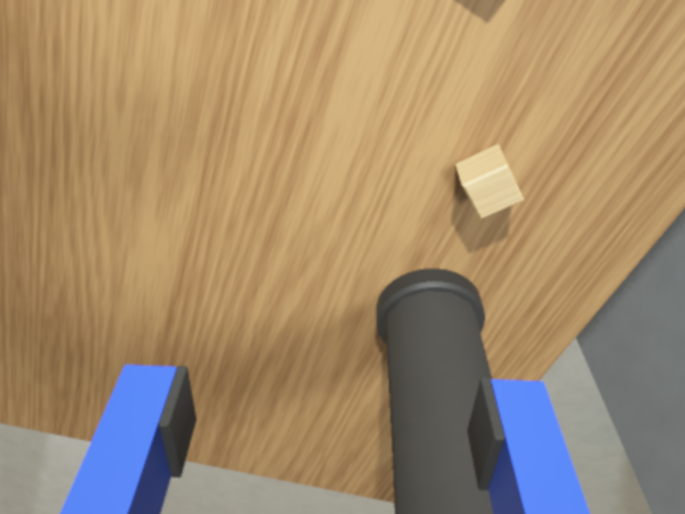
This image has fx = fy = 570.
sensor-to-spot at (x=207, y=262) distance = 46.3 centimeters
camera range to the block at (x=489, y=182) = 37.8 centimeters
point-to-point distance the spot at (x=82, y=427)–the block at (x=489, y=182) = 49.1 centimeters
